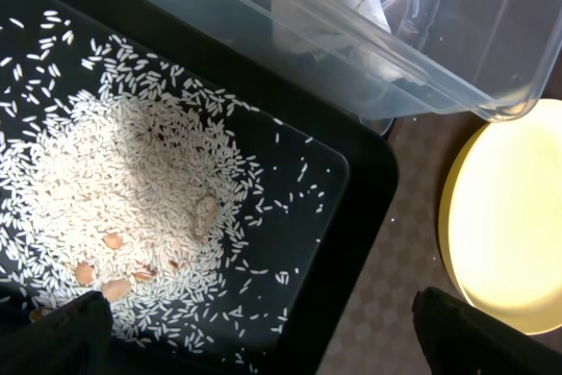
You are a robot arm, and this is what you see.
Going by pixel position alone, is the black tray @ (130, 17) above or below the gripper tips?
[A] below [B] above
[B] above
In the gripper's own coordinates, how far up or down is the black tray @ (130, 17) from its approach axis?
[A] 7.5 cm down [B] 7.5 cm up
[B] 7.5 cm up
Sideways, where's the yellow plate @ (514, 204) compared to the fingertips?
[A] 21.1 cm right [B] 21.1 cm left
[A] 21.1 cm right
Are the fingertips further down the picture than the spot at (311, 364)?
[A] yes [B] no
[B] no
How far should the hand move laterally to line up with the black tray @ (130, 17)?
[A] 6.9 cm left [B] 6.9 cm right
[A] 6.9 cm left
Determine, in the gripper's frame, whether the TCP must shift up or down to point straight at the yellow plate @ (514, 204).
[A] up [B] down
[B] down
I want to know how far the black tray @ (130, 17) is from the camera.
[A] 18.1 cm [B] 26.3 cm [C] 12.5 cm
[A] 18.1 cm
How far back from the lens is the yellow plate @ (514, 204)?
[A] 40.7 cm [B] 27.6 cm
[B] 27.6 cm
